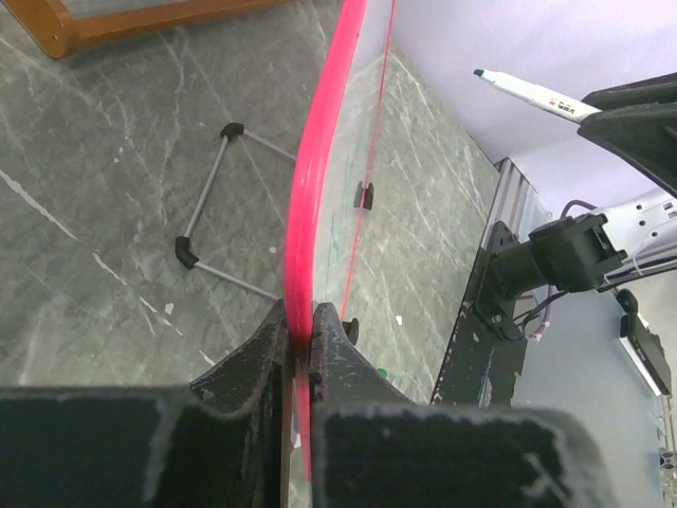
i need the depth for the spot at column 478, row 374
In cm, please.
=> 53.3 centimetres
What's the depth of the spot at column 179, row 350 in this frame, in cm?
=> 32.1 centimetres
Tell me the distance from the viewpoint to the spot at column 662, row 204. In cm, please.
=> 50.2 centimetres
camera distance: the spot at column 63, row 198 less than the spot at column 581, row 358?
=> yes
